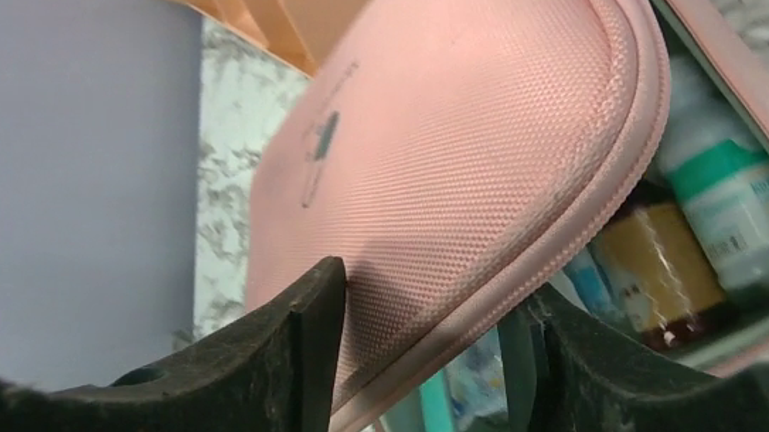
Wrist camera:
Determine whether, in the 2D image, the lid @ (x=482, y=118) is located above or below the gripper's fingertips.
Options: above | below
above
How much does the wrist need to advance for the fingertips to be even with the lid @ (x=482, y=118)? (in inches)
0.7 inches
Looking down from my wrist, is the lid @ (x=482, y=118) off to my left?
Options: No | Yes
No
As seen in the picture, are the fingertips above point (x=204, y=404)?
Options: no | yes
yes
